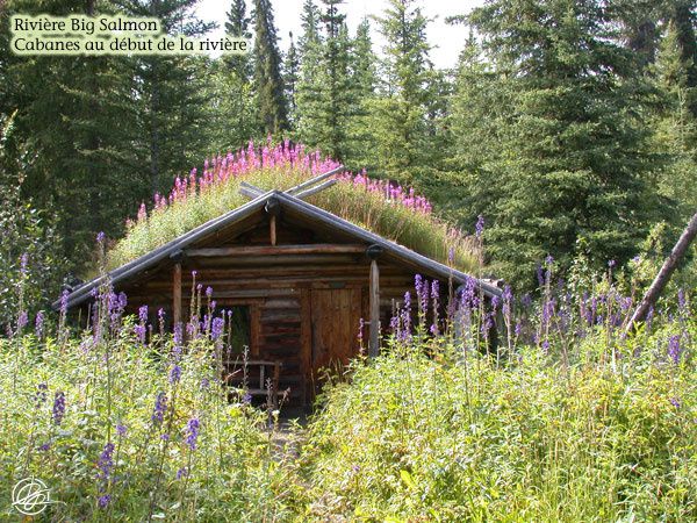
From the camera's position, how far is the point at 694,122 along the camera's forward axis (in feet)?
85.5

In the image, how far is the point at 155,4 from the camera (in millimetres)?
23500

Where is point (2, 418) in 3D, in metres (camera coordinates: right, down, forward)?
(-2.70, 1.23, 5.22)

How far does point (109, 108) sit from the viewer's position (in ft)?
63.0

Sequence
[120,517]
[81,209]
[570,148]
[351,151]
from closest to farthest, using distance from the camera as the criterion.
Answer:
[120,517] → [570,148] → [81,209] → [351,151]

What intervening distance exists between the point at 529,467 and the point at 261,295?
7.81 meters

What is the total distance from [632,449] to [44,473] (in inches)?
171

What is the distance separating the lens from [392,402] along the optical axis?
21.6ft

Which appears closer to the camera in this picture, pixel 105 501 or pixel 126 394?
pixel 105 501

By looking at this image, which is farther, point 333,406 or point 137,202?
point 137,202

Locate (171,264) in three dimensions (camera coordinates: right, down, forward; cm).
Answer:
(-305, 5, 1150)

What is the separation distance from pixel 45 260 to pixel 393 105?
15644mm

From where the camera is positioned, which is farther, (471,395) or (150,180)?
(150,180)

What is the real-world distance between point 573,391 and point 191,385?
3625 millimetres

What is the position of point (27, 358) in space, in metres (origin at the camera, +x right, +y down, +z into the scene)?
(-3.42, 1.03, 7.11)

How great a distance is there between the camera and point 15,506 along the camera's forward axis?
4.13m

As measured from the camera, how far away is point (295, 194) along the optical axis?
12359 millimetres

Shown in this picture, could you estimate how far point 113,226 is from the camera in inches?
822

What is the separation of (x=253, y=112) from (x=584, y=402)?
33985 millimetres

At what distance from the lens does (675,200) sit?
1803 centimetres

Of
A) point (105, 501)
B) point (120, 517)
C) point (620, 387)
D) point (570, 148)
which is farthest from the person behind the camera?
point (570, 148)

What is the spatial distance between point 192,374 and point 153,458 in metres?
1.48

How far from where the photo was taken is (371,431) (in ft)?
21.3
